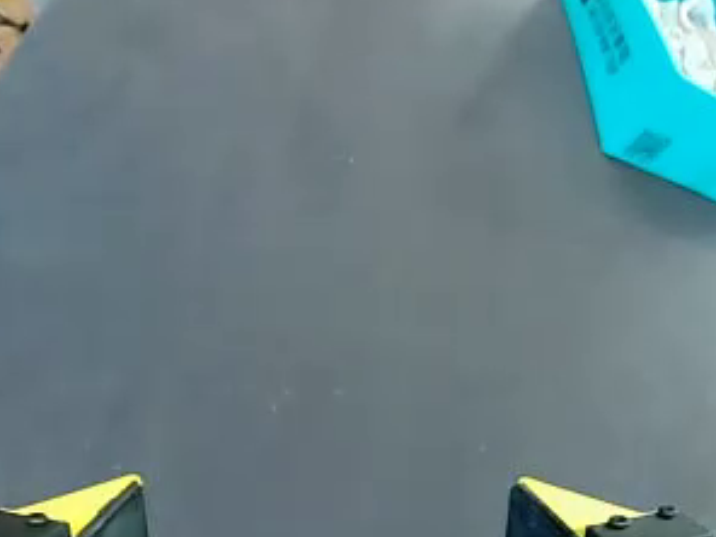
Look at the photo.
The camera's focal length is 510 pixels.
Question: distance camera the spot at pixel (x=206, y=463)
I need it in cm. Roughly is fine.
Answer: It's about 31 centimeters away.

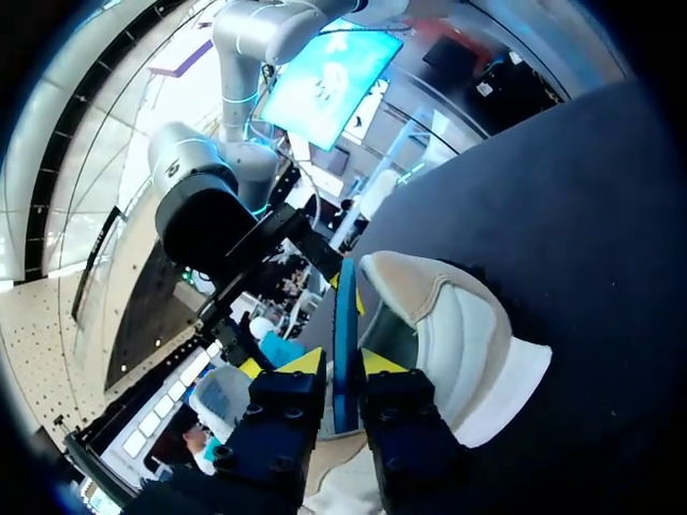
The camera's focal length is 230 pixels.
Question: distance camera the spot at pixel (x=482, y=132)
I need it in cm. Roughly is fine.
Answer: It's about 130 centimeters away.

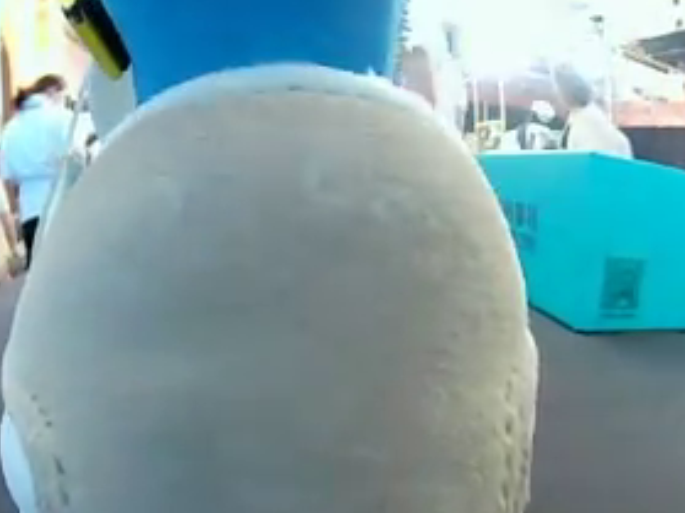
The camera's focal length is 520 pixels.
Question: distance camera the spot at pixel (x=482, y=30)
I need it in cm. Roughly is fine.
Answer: It's about 552 centimeters away.

